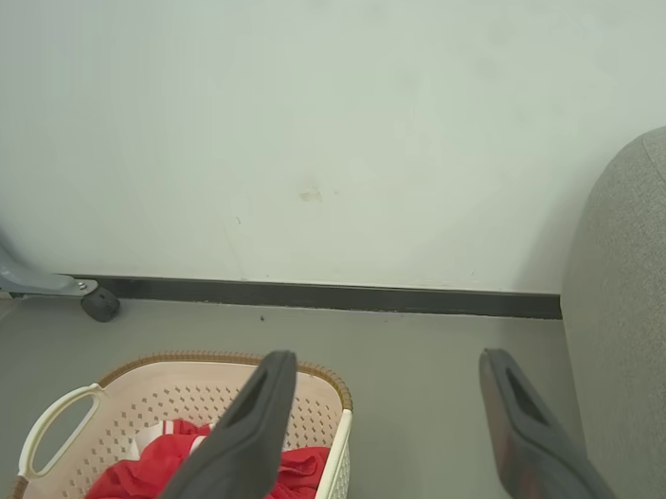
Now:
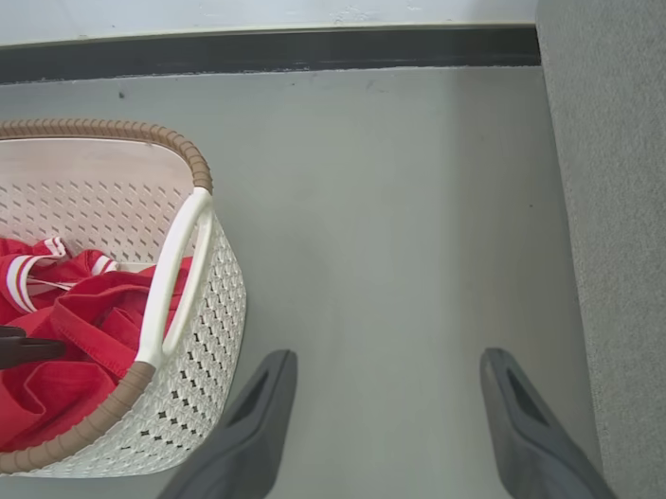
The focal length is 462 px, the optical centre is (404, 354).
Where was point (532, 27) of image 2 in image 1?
[557, 297]
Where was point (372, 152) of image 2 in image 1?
[442, 375]
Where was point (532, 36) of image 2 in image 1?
[557, 302]
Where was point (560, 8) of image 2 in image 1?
[576, 306]
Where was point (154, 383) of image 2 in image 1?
out of view
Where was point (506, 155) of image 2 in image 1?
[541, 384]
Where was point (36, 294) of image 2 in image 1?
hidden
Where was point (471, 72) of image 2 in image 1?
[514, 321]
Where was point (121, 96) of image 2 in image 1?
[263, 319]
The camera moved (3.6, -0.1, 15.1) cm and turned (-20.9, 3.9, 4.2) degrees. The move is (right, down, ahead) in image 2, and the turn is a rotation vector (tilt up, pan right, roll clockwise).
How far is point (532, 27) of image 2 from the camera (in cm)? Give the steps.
In image 1: (557, 297)
Lens distortion: too large to triangulate
Depth ≈ 47.1 cm
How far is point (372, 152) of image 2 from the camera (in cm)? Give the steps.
In image 1: (442, 375)
Lens distortion: small
With the camera's turn undone = (442, 375) rotated by (20.9, -3.9, -4.2) degrees = (406, 200)
Parallax in y = 200 - 152 = 48 px
Pixels from centre = 200 - 354 = -154 px
Depth = (focal length * move down - pixels from centre * move ahead) / parallax = (462 * (-0.1) - (-154) * 15.1) / 48 = (-46.2 - (-2325.4)) / 48 = 2279.2 / 48 = 47.5 cm
